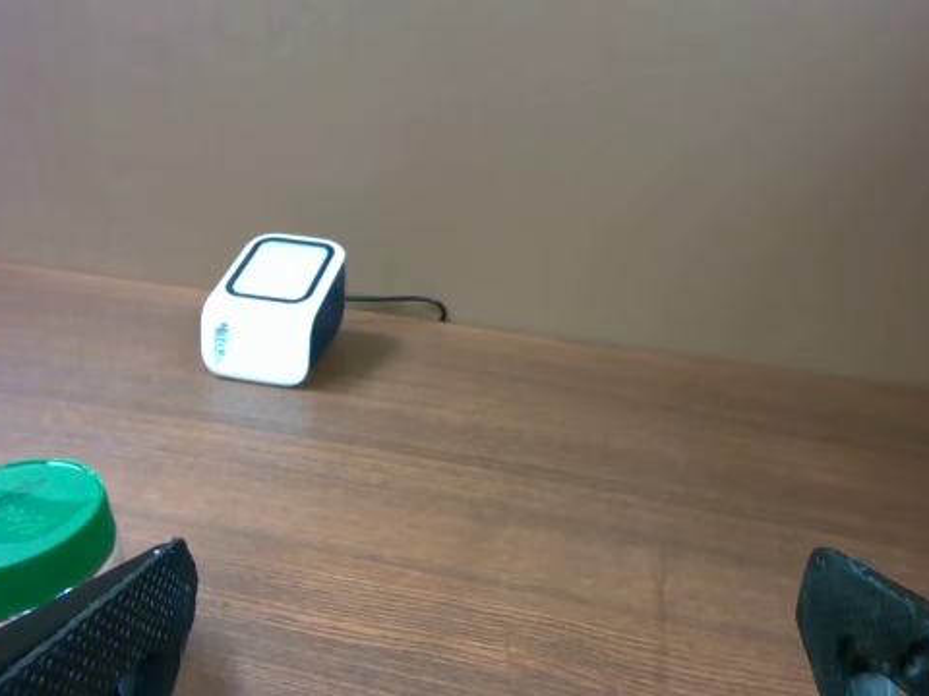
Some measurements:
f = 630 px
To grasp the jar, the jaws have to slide left.
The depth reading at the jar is 0.222 metres.
